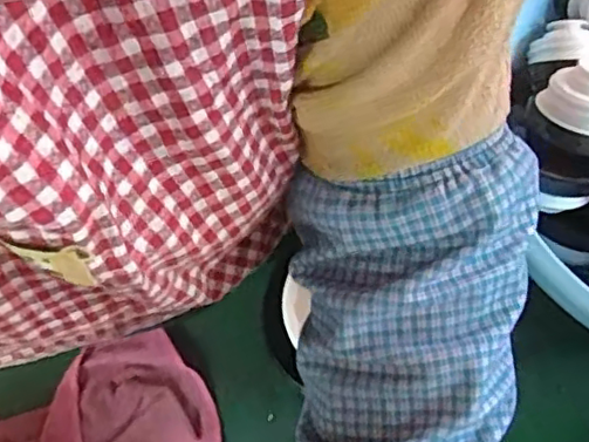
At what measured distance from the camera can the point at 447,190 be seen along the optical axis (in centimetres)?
29.3

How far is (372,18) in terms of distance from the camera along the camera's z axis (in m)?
0.243

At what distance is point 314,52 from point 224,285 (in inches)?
6.05

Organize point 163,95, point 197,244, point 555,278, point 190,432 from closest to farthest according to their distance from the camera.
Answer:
1. point 163,95
2. point 197,244
3. point 555,278
4. point 190,432

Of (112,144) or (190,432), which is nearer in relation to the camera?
(112,144)

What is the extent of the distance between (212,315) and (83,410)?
120 mm

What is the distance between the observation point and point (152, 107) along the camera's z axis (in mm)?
249

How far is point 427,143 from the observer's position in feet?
0.916

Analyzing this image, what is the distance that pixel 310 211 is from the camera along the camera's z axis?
32.3 centimetres

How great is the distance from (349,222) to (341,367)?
76 mm

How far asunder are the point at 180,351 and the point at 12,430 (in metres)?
0.136

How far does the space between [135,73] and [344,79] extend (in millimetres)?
75

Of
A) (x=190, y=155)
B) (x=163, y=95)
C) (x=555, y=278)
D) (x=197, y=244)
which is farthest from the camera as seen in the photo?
(x=555, y=278)

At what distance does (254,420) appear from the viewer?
55.3cm

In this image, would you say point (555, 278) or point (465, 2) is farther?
point (555, 278)

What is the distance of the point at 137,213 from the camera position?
27.1 centimetres

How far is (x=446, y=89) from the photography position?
266mm

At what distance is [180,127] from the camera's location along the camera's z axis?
25.6cm

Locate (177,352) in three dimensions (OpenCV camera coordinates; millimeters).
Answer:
(-89, 104, 577)

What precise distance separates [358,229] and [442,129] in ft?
0.194

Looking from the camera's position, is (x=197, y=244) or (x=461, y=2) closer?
(x=461, y=2)

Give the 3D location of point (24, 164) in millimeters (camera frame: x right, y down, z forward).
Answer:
(-74, -16, 213)

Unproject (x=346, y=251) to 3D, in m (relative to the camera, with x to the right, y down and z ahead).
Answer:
(0.025, 0.014, 0.319)
